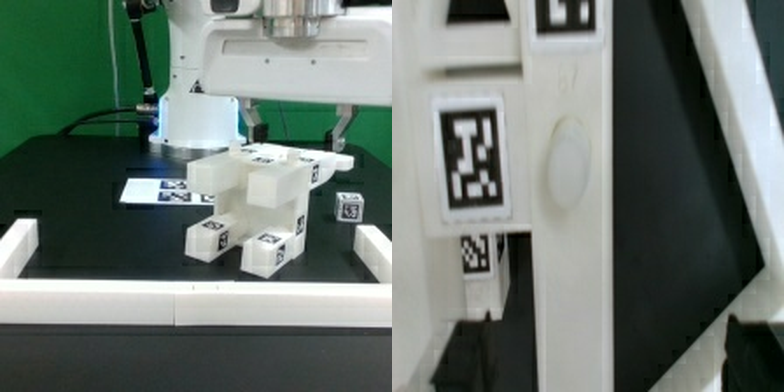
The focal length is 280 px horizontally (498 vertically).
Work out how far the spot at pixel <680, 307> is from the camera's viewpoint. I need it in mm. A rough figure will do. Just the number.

223

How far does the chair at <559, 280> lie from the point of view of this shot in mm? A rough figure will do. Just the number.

107

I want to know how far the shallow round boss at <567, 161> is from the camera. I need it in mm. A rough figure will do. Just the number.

83

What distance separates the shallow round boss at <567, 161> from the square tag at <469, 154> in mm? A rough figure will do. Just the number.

39

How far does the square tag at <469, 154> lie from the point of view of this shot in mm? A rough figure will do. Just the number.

98

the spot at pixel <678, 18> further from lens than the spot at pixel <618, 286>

no

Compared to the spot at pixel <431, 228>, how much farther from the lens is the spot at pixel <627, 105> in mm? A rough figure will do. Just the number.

94

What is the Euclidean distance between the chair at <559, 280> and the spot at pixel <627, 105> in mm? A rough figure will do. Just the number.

111

